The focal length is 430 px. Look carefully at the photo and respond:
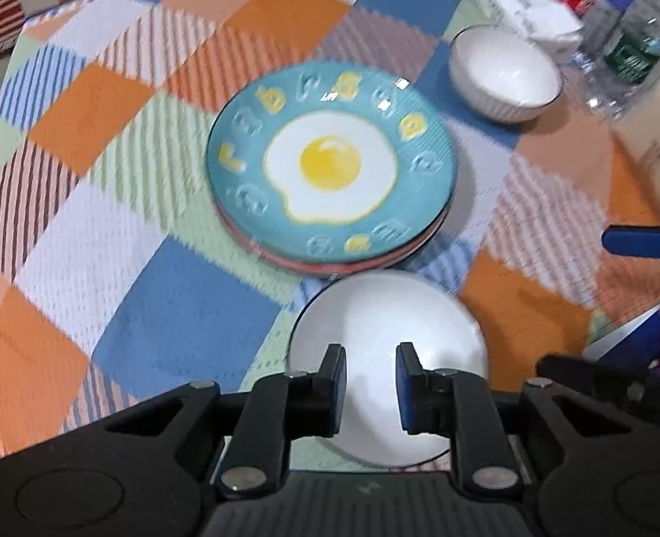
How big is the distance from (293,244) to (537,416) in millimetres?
247

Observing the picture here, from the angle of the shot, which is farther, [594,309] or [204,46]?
[204,46]

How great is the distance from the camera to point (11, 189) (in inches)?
13.96

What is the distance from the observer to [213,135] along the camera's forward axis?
12.90 inches

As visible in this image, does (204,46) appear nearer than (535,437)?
No

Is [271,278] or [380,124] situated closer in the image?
[271,278]

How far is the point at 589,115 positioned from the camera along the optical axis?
42.5 centimetres

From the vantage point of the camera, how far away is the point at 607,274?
34.8cm

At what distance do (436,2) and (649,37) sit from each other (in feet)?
0.946

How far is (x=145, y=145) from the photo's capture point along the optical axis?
0.376m

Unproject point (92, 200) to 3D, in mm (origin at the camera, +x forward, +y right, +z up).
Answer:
(355, -224, 61)

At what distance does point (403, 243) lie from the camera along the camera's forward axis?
0.299m

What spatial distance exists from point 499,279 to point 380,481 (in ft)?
1.031

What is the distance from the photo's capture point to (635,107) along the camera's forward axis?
0.368 meters

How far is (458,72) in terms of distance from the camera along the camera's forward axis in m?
0.363

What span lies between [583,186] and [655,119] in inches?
4.47

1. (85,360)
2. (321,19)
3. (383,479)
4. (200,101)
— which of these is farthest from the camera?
(321,19)

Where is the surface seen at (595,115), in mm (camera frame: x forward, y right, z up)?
(426, 321, 186)

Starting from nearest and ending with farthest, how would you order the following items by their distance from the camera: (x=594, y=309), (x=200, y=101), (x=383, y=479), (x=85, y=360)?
(x=383, y=479), (x=85, y=360), (x=594, y=309), (x=200, y=101)

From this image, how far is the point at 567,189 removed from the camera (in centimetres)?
38.0

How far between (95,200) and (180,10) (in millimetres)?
290

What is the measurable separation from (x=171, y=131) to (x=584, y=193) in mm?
423

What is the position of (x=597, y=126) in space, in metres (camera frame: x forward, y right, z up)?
(0.419, 0.318, 0.170)
